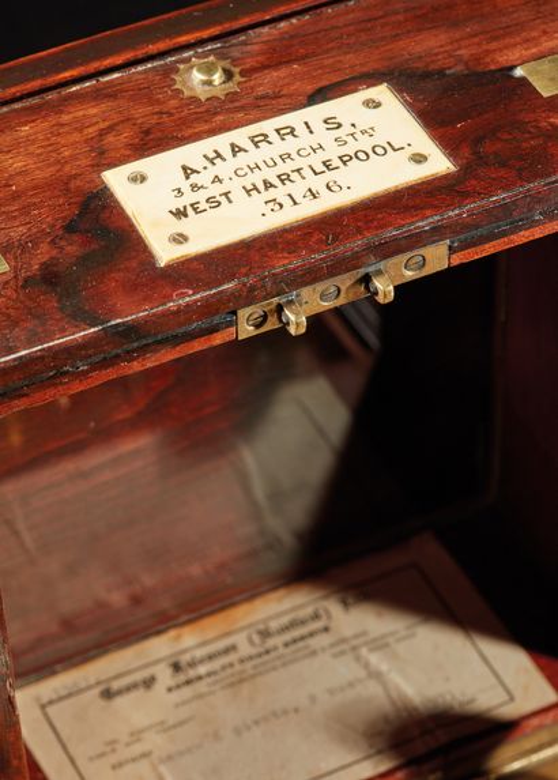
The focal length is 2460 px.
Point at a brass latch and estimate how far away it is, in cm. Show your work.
Location: (340, 290)
Endpoints: (237, 328), (447, 252)
Span in pixels = sqrt((447 - 237)^2 + (328 - 252)^2) = 223 px
Real span ≈ 4.3 cm
Distance from the camera = focal length * real span / span in pixels = 2460 * 4.3 / 223 = 47.4 cm
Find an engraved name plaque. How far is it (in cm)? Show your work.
Location: (274, 172)
Endpoints: (127, 213), (426, 134)
Span in pixels = sqrt((426 - 127)^2 + (213 - 134)^2) = 309 px
Real span ≈ 6.0 cm
Distance from the camera = focal length * real span / span in pixels = 2460 * 6.0 / 309 = 47.8 cm
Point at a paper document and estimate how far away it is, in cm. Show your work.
Location: (296, 682)
Endpoints: (26, 735), (512, 641)
Span in pixels = sqrt((512 - 26)^2 + (735 - 641)^2) = 495 px
Real span ≈ 11.9 cm
Distance from the camera = focal length * real span / span in pixels = 2460 * 11.9 / 495 = 59.1 cm
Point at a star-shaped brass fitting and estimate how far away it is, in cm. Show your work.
Location: (207, 78)
Endpoints: (174, 79), (241, 76)
Span in pixels = sqrt((241 - 174)^2 + (79 - 76)^2) = 67 px
Real span ≈ 1.3 cm
Distance from the camera = focal length * real span / span in pixels = 2460 * 1.3 / 67 = 47.7 cm
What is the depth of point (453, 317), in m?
0.609
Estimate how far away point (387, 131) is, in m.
0.485
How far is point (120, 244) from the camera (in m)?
0.469
